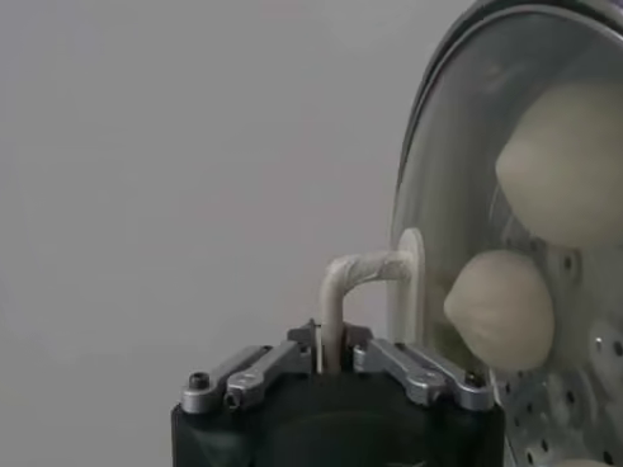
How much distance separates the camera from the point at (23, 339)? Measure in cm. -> roughly 47.2 cm
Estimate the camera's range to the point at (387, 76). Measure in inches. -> roughly 20.7 in
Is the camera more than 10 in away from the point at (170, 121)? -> yes
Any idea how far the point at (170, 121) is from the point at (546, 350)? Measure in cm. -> roughly 44.8 cm
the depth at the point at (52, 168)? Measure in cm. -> roughly 48.3 cm
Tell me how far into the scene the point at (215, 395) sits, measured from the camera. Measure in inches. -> roughly 5.9 in
